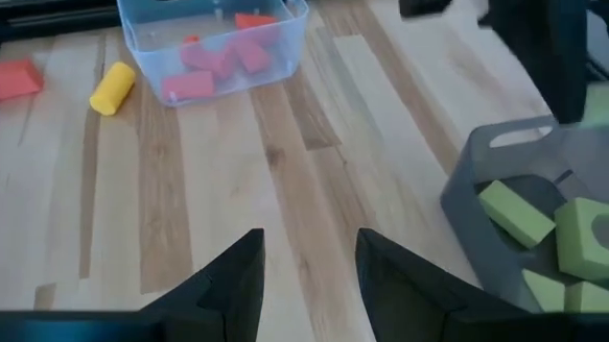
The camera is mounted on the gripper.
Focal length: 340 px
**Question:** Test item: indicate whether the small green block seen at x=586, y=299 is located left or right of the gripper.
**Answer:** right

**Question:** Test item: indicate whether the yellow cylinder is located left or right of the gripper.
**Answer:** left

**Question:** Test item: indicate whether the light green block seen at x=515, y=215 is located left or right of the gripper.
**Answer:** right

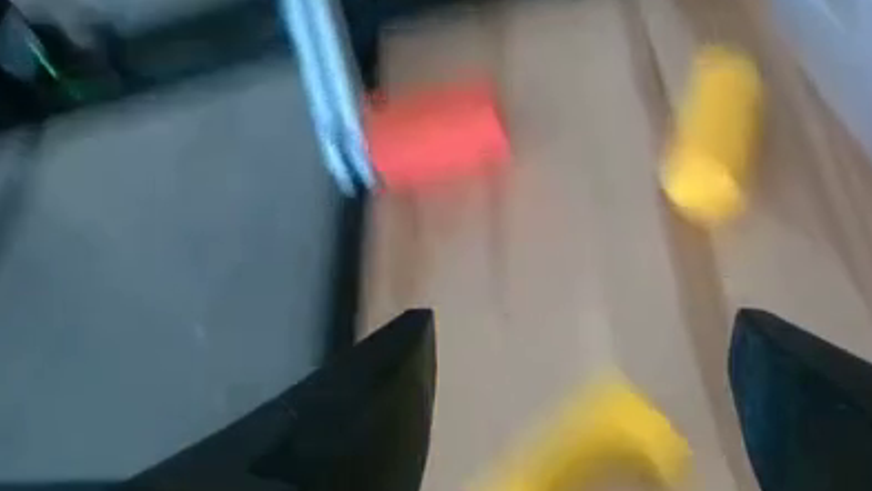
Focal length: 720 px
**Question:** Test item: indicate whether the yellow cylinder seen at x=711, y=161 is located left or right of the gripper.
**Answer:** right

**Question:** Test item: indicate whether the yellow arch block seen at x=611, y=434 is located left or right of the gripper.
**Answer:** right

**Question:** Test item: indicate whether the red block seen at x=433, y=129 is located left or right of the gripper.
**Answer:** left

